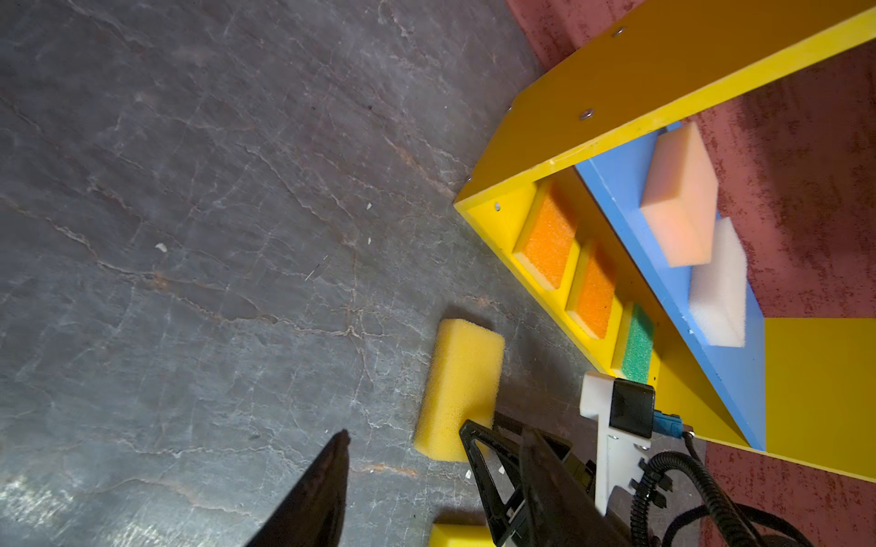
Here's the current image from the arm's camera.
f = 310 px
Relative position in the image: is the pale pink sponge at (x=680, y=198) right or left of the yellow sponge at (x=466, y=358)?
right
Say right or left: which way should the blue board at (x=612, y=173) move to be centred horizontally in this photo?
left
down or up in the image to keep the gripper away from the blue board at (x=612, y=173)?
down
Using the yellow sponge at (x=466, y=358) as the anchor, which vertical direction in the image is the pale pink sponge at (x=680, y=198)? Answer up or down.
up
